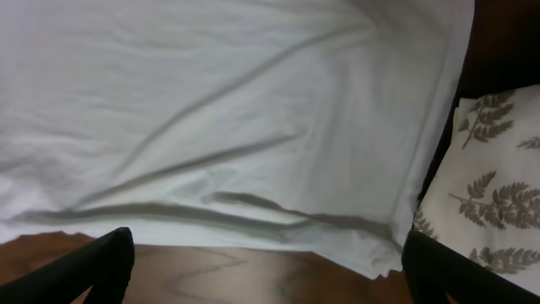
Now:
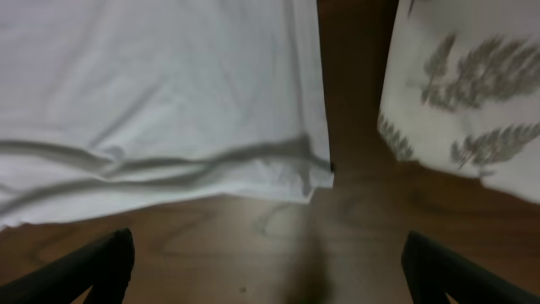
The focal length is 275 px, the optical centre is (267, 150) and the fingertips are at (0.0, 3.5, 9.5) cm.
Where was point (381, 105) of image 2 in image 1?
[422, 205]
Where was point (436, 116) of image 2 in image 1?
[467, 226]
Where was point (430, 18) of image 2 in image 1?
[479, 155]
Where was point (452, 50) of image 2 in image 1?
[491, 181]
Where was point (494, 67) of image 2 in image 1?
[520, 201]
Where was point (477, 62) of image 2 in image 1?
[508, 195]
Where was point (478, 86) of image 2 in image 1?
[506, 212]
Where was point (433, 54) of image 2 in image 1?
[477, 180]
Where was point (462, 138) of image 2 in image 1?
[481, 248]
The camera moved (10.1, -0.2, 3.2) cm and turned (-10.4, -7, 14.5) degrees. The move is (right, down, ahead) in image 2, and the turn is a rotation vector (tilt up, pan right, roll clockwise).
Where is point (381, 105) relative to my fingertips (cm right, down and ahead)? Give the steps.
Match in image 1: (422, 205)
Lens distortion: small
Corrected for the turn = (422, 205) rotated by (10.4, 7, -14.5) degrees = (472, 109)
Disparity in x = 472 - 381 = 91 px
Pixels from centre = 472 - 267 = 205 px
Depth = (focal length · move right - pixels from centre · move ahead) / disparity = (275 · 10.1 - 205 · 3.2) / 91 = (2777.5 - 656) / 91 = 2121.5 / 91 = 23.3 cm
Right of the camera = (x - centre x) · depth / focal length = (381 - 267) · 23.3 / 275 = 9.7 cm
Down from the camera = (y - centre y) · depth / focal length = (105 - 150) · 23.3 / 275 = -3.8 cm
Offset = (right, down, depth) - fingertips = (9.7, -3.8, 23.3) - (0.0, 3.5, 9.5) = (9.7, -7.3, 13.8) cm
Would closing now pinch that exact spot? no
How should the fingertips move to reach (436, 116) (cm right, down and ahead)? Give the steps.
Match in image 1: (467, 226)
Lens distortion: small
Corrected for the turn = (467, 226) rotated by (10.4, 7, -14.5) degrees = (527, 119)
Disparity in x = 527 - 436 = 91 px
Pixels from centre = 527 - 267 = 260 px
Depth = (focal length · move right - pixels from centre · move ahead) / disparity = (275 · 10.1 - 260 · 3.2) / 91 = (2777.5 - 832) / 91 = 1945.5 / 91 = 21.4 cm
Right of the camera ≈ 13.3 cm
Down from the camera ≈ -2.7 cm
Offset = (right, down, depth) - fingertips = (13.3, -2.7, 21.4) - (0.0, 3.5, 9.5) = (13.3, -6.2, 11.9) cm
Would closing now pinch that exact spot? no
